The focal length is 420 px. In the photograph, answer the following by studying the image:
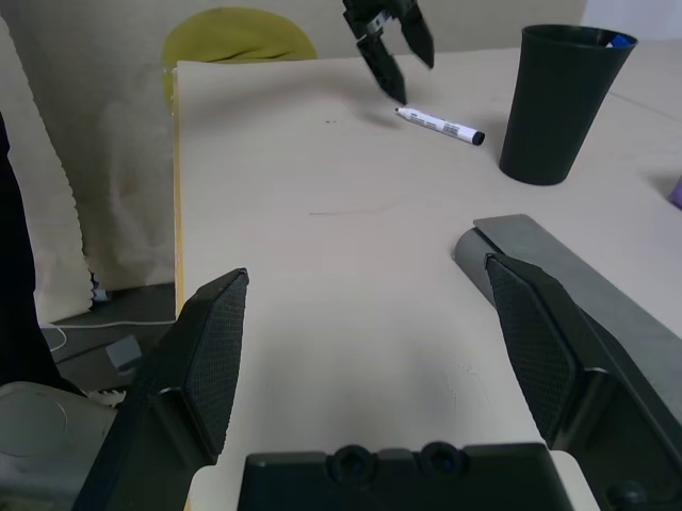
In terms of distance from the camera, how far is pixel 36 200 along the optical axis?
0.951m

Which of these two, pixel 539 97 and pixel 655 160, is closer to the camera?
pixel 539 97

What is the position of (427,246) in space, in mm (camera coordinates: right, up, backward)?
(68, 6, -307)

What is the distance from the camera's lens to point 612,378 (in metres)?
0.075

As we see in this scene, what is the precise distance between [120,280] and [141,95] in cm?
52.8

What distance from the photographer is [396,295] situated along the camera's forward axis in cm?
26.7

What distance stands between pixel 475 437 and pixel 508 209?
214 millimetres

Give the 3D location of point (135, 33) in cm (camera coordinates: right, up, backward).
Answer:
(-42.5, 47.0, -88.0)

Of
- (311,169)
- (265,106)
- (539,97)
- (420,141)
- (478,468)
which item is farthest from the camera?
(265,106)

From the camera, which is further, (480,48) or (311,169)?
(480,48)

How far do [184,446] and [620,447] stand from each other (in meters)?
0.083

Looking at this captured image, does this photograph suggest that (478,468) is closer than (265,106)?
Yes

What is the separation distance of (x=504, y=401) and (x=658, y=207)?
10.43 inches

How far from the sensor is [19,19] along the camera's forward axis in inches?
31.50

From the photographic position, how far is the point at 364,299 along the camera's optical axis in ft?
0.862

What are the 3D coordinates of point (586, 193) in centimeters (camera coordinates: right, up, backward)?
(22.4, 5.4, -36.9)

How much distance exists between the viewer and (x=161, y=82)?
3.122ft

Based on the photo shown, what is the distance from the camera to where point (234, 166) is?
39.7 centimetres

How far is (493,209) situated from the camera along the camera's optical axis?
34.8cm

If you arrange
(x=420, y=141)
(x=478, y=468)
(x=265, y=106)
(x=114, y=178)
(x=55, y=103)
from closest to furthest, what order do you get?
1. (x=478, y=468)
2. (x=420, y=141)
3. (x=265, y=106)
4. (x=55, y=103)
5. (x=114, y=178)

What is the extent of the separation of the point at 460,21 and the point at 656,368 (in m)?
1.166

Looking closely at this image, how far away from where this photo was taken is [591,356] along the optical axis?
80mm

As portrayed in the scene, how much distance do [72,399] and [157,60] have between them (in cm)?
82.9
